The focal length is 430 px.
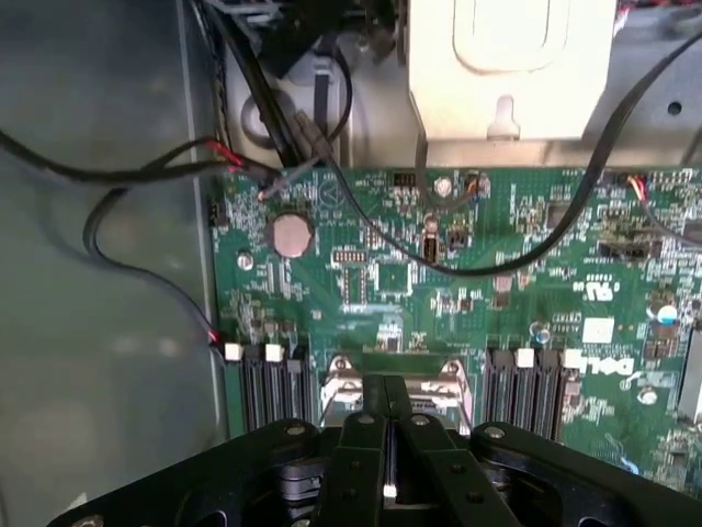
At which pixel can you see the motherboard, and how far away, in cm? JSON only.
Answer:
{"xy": [439, 275], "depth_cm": 20.5}

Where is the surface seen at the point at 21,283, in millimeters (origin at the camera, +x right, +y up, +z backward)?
(-85, -4, -110)

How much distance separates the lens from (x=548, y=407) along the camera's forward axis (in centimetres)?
21.0

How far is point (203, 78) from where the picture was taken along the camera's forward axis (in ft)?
0.657

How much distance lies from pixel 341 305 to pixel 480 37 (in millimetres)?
139

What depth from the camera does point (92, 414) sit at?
135mm

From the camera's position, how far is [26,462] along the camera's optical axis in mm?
111

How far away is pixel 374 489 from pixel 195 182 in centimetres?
16.5

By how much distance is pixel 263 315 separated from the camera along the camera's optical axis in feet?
0.726

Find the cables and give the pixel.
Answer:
[527, 258]

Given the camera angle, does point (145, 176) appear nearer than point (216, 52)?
Yes

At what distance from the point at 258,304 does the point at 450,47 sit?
0.504 ft

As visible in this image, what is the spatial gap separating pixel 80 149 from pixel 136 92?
38mm

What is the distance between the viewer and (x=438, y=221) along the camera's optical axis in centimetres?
19.7

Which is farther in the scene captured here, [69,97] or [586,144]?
[586,144]

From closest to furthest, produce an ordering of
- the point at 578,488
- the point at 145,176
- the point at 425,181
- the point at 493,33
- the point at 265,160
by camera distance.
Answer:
the point at 578,488 < the point at 493,33 < the point at 145,176 < the point at 425,181 < the point at 265,160

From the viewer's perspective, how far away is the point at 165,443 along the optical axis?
17.8 cm

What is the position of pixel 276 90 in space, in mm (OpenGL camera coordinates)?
(-36, 88, -212)

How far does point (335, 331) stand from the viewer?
0.219 m
